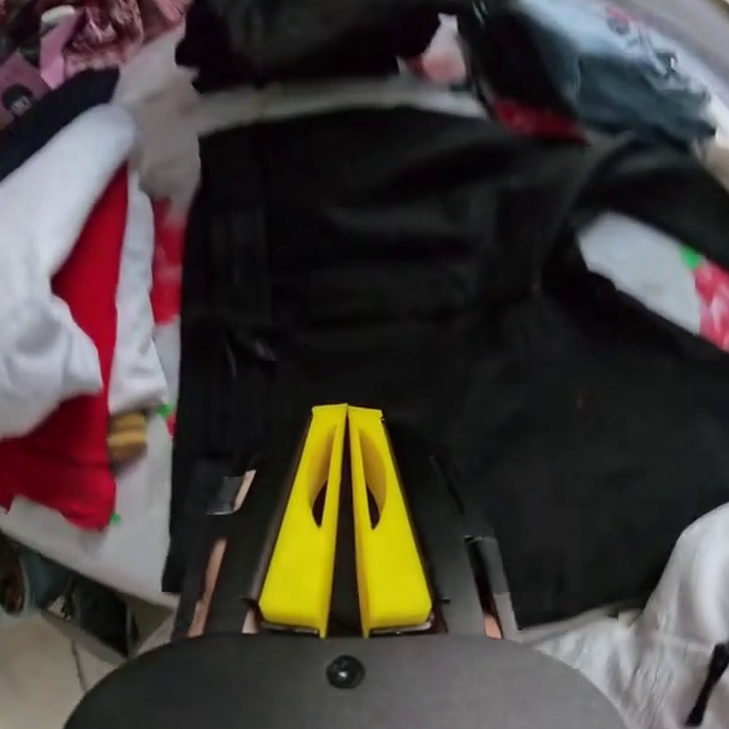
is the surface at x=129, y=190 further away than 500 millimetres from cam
No.
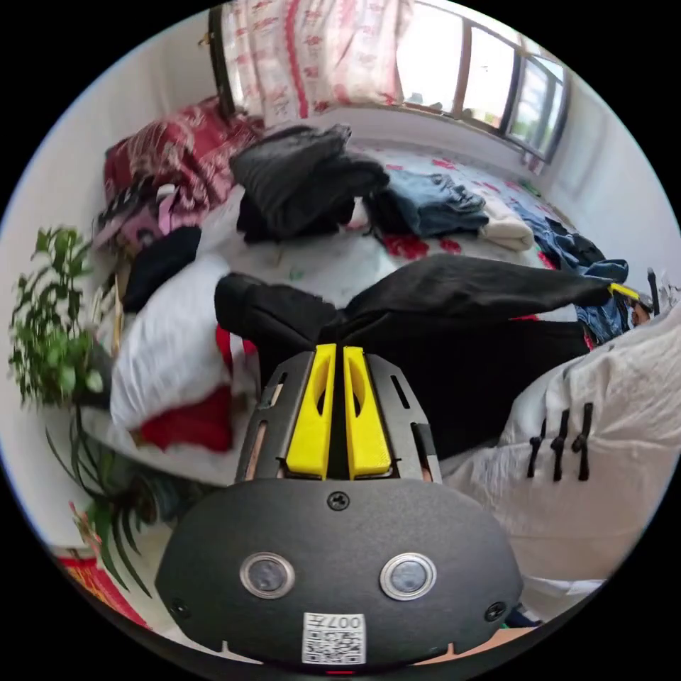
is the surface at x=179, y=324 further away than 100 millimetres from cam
Yes.
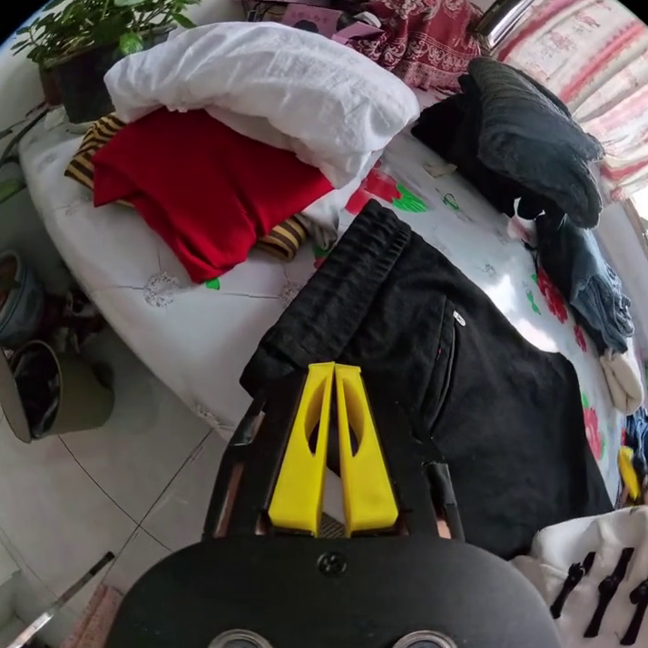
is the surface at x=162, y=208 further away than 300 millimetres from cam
No.
